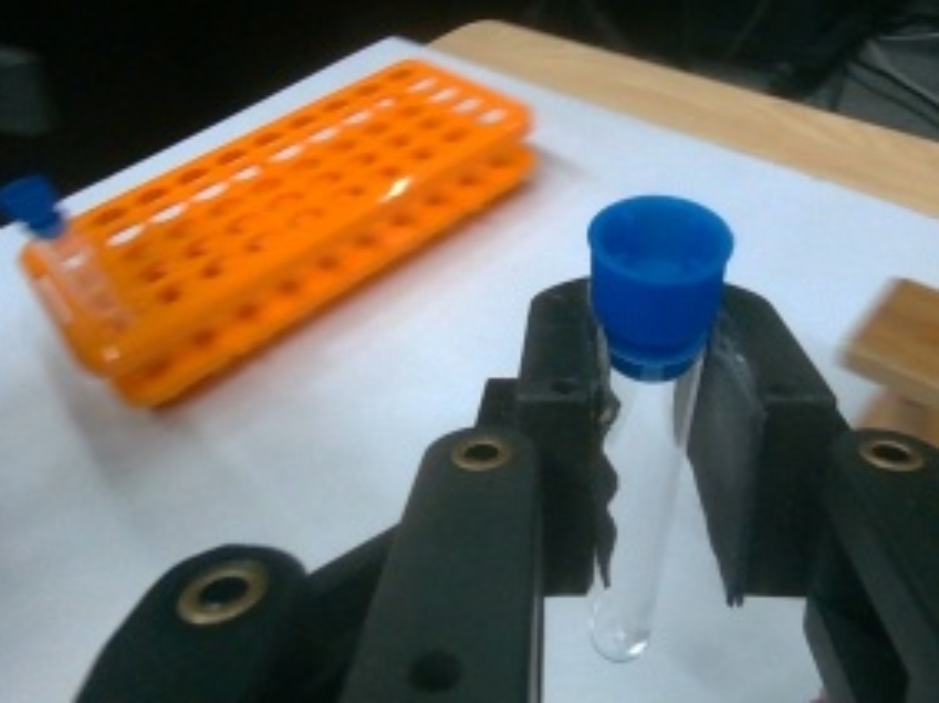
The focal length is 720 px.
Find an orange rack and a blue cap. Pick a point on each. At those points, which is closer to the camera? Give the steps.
Orange rack: at (303, 220), depth ≈ 34.7 cm
Blue cap: at (661, 300), depth ≈ 6.9 cm
Compare the depths: 6.9 < 34.7
Closer: blue cap
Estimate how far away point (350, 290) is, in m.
0.374
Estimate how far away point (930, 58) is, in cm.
173.8
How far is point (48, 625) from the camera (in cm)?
25.8
